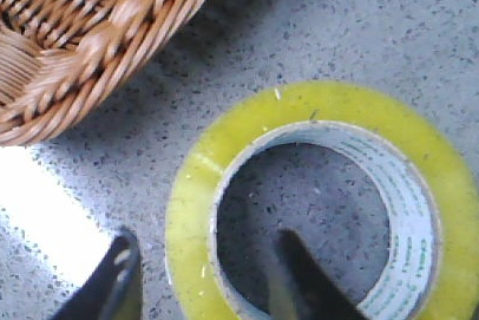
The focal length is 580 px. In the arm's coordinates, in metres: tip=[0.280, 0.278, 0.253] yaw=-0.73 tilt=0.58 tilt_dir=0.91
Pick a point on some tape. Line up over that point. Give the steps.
Tape: pixel (421, 301)
Where the gripper would land: (212, 263)
Error right in the picture: about 0.070 m
Error up in the picture: about -0.015 m
Picture right, in the arm's axes = (cos(yaw), sin(yaw)) = (cos(-0.73), sin(-0.73)) = (0.745, -0.667)
Picture up, in the arm's axes = (-sin(yaw), cos(yaw)) = (0.667, 0.745)
Move = error right * picture right + error up * picture up = 0.070 * (0.745, -0.667) + (-0.015) * (0.667, 0.745) = (0.042, -0.058) m
Target = tip + move = (0.280, 0.278) + (0.042, -0.058) = (0.322, 0.220) m
Length of the move = sqrt(0.042^2 + (-0.058)^2) = 0.072 m
Lined up already (within 0.02 m)? 0.072 >= 0.02, so no
